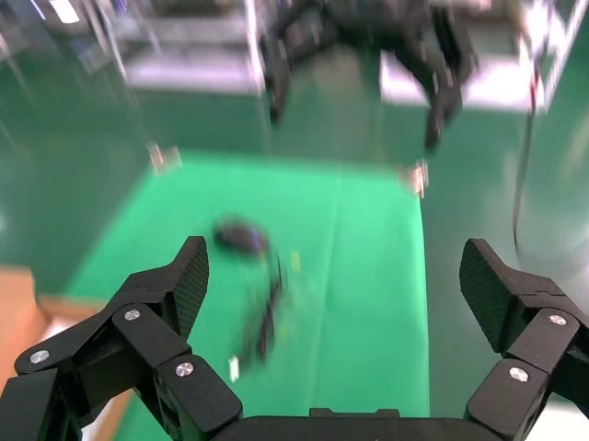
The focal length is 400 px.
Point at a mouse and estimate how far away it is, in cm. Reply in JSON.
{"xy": [239, 236], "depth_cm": 62.6}
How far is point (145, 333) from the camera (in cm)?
9.8
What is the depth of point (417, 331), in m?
0.537
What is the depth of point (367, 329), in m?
0.539
